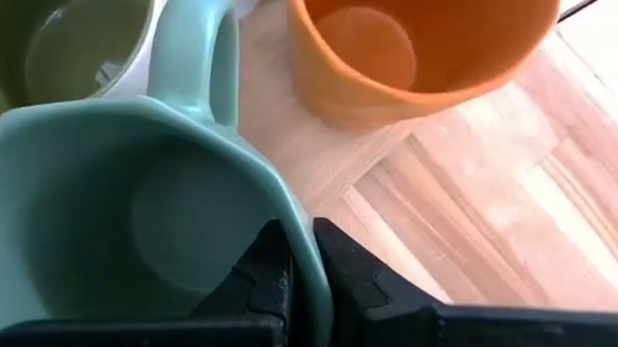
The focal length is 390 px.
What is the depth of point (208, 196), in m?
0.132
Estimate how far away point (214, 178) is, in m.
0.130
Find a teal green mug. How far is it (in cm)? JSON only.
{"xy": [91, 217], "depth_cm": 12.4}
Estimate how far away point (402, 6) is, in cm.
20.0
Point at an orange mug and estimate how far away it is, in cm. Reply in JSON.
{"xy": [420, 25], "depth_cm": 19.8}
